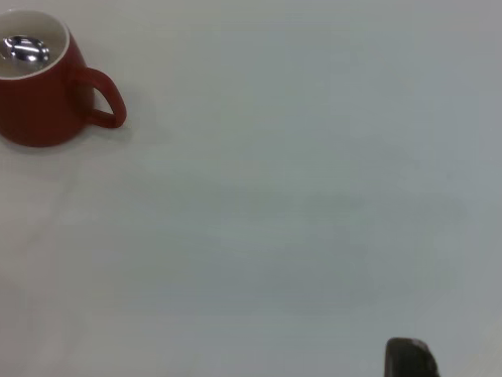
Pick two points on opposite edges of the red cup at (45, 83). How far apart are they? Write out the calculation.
Actual size ~ 11.1 cm
Edges: (24, 10), (62, 142)
Size in pixels = sqrt((62 - 24)**2 + (142 - 10)**2) = 137 px
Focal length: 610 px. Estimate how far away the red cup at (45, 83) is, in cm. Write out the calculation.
Depth = focal length * actual size / size in pixels = 610 * 11.1 / 137 = 49.4 cm
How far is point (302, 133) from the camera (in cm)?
57.6
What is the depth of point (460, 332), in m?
0.49
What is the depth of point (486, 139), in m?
0.59
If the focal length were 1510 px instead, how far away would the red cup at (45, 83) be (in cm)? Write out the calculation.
Depth = focal length * actual size / size in pixels = 1510 * 11.1 / 137 = 122.3 cm
